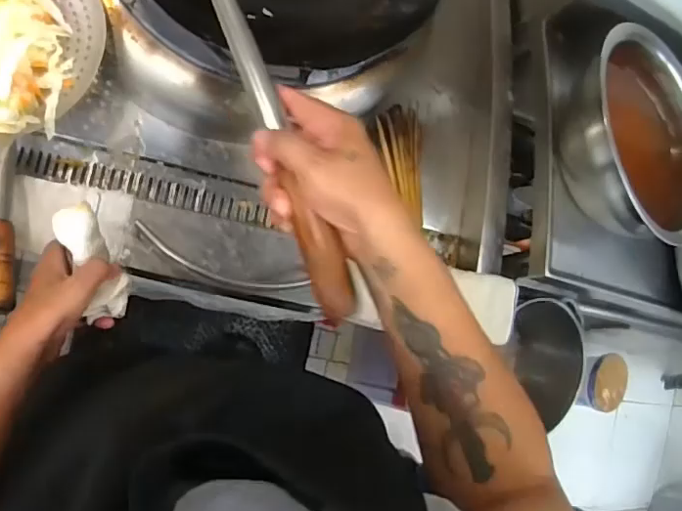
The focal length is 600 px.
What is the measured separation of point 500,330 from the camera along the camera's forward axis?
0.85 m

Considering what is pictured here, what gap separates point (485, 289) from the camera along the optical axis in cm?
85.5

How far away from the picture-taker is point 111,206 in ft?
2.10

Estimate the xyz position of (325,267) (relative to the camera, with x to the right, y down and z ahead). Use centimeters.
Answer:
(-1.0, 0.8, 40.2)

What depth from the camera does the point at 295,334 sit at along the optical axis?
153.9 cm

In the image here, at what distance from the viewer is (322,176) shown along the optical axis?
0.38 m

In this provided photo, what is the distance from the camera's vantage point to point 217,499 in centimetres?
30.3

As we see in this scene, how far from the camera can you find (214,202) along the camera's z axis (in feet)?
2.57

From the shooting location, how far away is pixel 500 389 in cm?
40.7

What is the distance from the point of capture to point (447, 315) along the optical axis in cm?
41.4
